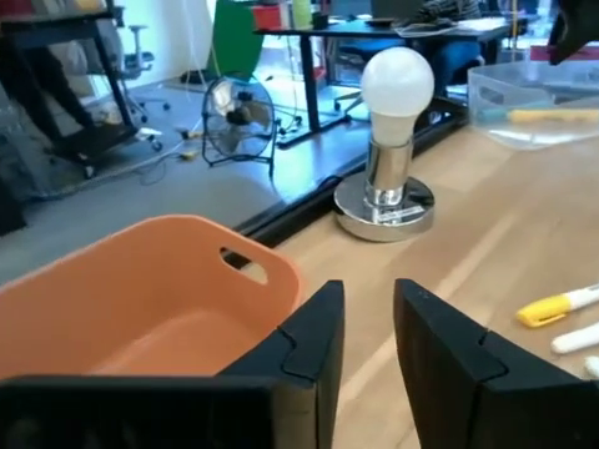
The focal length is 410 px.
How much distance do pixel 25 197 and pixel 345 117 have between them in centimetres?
234.1

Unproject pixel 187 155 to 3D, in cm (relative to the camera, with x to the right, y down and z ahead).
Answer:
(-81.4, -51.0, 306.3)

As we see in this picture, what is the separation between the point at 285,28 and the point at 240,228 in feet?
8.006

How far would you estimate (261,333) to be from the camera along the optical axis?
0.271 meters

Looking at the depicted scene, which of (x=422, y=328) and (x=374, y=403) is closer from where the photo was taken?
(x=422, y=328)

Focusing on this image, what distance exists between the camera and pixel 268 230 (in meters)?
0.382

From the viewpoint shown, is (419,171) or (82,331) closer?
(82,331)

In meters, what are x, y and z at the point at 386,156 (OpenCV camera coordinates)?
(0.077, -0.060, 0.350)

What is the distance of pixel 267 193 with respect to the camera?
2.415m

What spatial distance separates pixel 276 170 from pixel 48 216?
137.8 cm

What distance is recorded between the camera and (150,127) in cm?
342.8

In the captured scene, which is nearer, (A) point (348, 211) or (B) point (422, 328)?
(B) point (422, 328)

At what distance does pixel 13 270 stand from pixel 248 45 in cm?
282.0

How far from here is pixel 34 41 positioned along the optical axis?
249.6 centimetres

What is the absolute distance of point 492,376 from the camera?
0.056 metres

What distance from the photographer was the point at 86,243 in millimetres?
2166

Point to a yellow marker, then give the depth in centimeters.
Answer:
[555, 116], 49.2 centimeters

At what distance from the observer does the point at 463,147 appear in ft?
1.743
